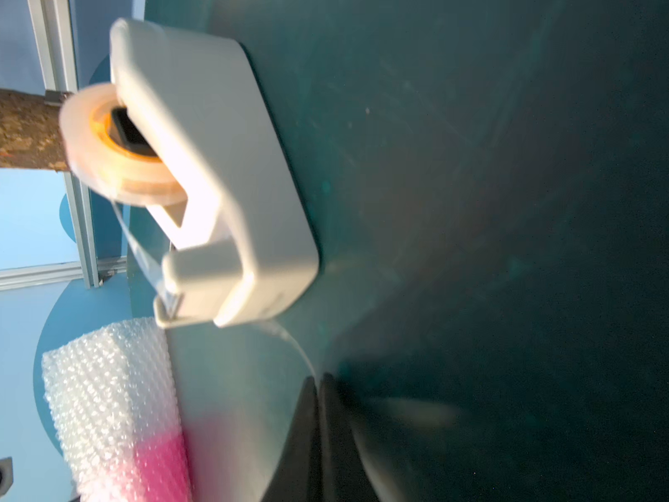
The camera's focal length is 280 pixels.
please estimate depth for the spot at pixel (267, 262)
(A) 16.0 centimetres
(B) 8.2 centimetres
(B)
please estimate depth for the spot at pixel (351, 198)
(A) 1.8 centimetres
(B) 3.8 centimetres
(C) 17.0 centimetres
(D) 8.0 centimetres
(D)
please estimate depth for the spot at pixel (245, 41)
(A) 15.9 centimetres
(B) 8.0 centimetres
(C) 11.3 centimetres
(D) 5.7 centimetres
(C)
